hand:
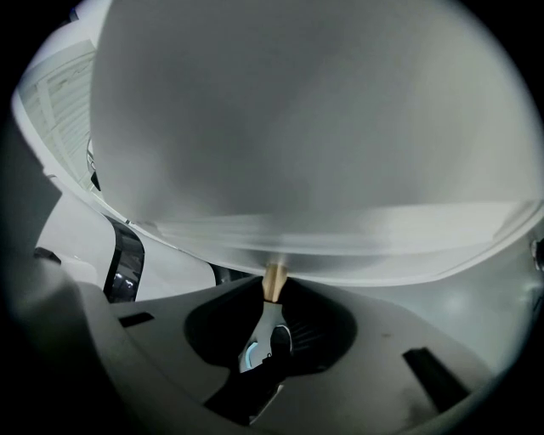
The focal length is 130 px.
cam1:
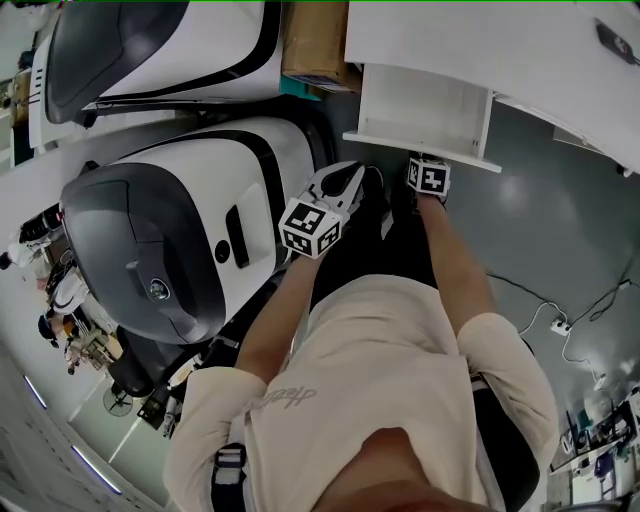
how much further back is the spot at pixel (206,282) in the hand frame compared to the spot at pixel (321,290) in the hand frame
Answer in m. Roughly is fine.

approx. 0.42 m

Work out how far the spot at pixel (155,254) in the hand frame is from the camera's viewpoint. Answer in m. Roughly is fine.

approx. 0.35 m

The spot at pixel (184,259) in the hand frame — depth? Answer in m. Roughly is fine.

approx. 0.48 m

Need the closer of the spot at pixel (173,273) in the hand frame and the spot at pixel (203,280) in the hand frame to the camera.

the spot at pixel (173,273) in the hand frame

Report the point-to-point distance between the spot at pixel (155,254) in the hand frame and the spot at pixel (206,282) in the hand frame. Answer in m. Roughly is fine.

approx. 0.25 m

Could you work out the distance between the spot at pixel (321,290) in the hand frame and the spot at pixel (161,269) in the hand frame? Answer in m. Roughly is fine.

approx. 0.51 m

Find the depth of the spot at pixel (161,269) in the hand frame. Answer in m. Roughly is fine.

approx. 0.34 m

